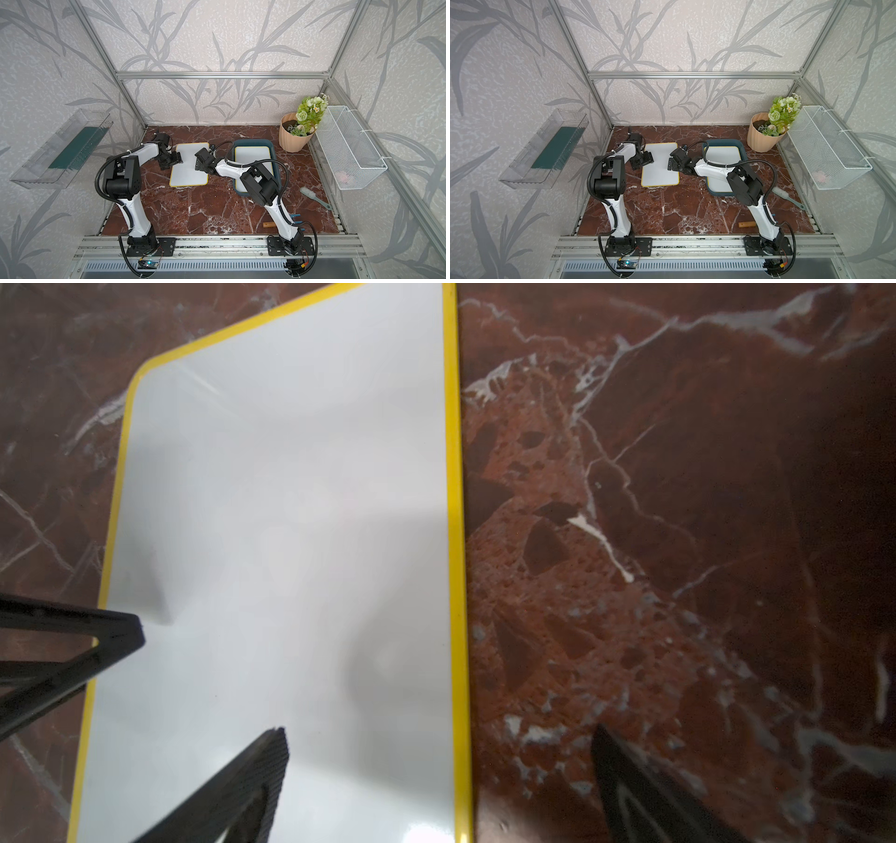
How far are the pincers' tips from the whiteboard at pixel column 290, row 526? In cm, please. 10.9 cm
